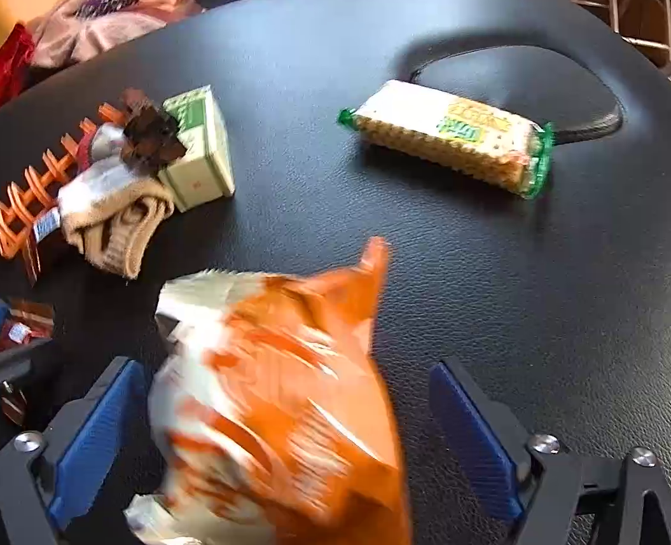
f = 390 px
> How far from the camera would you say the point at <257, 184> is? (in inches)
7.7 in
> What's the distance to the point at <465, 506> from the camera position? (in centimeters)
10.9 cm
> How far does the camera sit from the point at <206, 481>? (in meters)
0.074 m
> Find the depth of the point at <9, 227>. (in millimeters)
204 mm
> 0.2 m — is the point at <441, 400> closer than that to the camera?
yes
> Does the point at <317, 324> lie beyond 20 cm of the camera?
no
